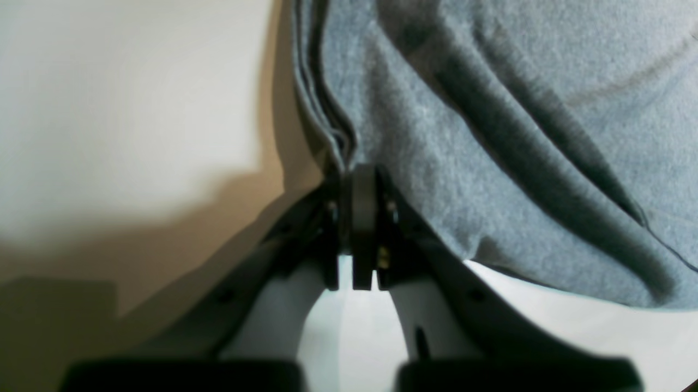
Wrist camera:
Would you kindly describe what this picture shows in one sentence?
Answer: A dark gripper is pinching the edge of a piece of grey fabric above a pale surface, with soft shadows to the left.
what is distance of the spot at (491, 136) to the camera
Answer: About 155 mm.
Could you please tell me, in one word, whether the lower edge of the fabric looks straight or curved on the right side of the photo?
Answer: Curved
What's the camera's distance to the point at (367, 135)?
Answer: About 126 mm.
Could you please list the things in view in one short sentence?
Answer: There is a grey cloth, a black gripper and a pale surface.
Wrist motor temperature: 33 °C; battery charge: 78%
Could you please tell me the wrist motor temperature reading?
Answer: 33 °C
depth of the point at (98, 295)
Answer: About 104 mm.
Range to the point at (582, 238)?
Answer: About 176 mm.
